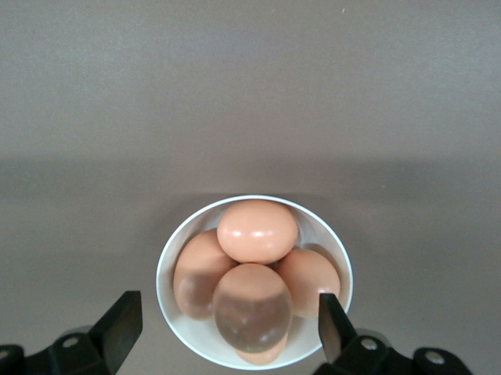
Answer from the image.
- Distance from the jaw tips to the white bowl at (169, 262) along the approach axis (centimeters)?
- About 3.0 cm
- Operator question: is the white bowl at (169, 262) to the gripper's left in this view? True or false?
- True
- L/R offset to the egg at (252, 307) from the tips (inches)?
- Right by 0.4 in
